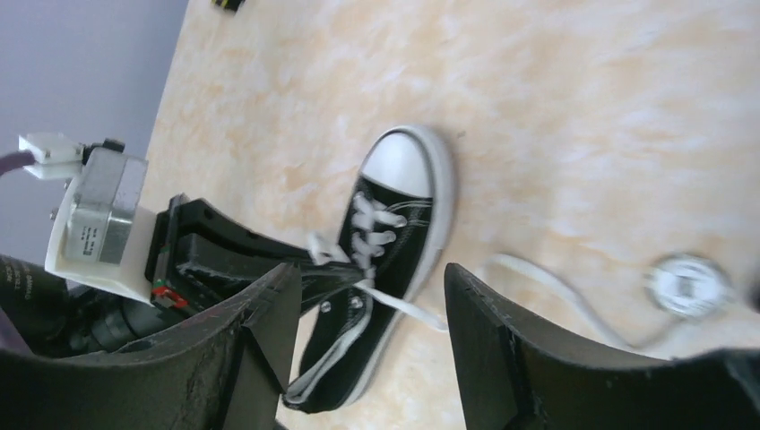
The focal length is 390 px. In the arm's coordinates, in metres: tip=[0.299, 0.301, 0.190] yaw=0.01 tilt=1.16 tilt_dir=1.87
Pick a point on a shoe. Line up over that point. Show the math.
Shoe: pixel (400, 214)
Going straight down, the gripper lands at: (495, 284)
Error right in the image ≈ -0.062 m
Error up in the image ≈ 0.054 m
Image right, in the arm's axes = (cos(yaw), sin(yaw)) = (cos(0.01), sin(0.01)) = (1.000, 0.010)
Image up, in the arm's axes = (-sin(yaw), cos(yaw)) = (-0.010, 1.000)
Move = error right × image right + error up × image up = -0.062 × (1.000, 0.010) + 0.054 × (-0.010, 1.000) = (-0.063, 0.053) m
Target = tip + move = (0.299, 0.301) + (-0.063, 0.053) = (0.236, 0.354) m
Length of the move = √((-0.063)² + 0.053²) = 0.082 m
Already lined up (within 0.02 m)? 0.082 ≥ 0.02, so no
